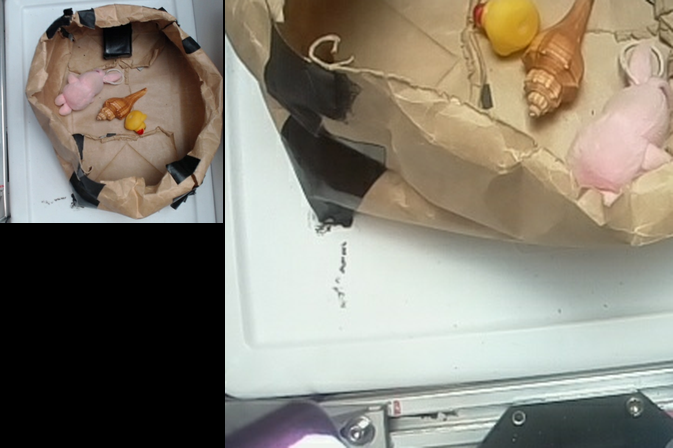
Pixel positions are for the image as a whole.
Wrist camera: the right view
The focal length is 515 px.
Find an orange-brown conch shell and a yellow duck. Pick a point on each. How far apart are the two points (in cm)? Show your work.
Orange-brown conch shell: at (560, 55), depth: about 27.5 cm
Yellow duck: at (510, 21), depth: about 27.7 cm
Difference in the image plane: about 3.3 cm
Depth difference = 27.7 - 27.5 = 0.2 cm
Straight-line distance = sqrt(difference in the image plane^2 + depth difference^2) = sqrt(3.3^2 + 0.2^2) = 3.3 cm
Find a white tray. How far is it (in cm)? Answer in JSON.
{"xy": [519, 291], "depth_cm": 29.5}
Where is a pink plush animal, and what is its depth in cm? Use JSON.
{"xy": [622, 136], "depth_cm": 25.5}
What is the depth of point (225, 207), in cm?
30.2
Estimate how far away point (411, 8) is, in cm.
29.9
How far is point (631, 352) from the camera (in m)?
0.291
